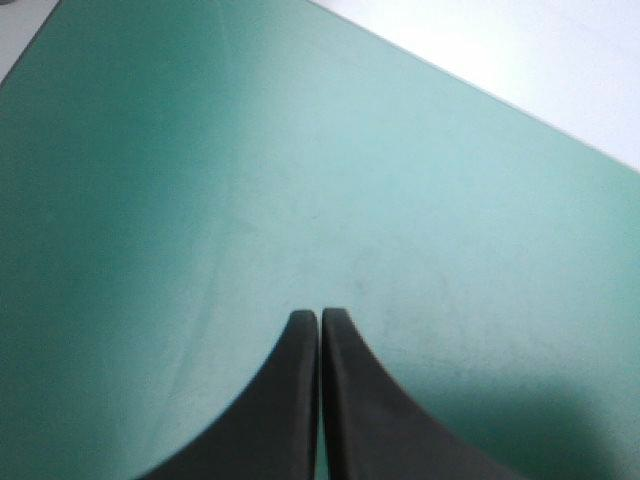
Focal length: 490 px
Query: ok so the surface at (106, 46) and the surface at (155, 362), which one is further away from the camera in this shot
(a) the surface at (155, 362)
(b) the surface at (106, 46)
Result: (b)
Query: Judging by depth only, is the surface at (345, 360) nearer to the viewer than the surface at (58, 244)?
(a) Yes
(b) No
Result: (a)
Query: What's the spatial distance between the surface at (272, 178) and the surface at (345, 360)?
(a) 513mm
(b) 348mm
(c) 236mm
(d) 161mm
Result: (b)
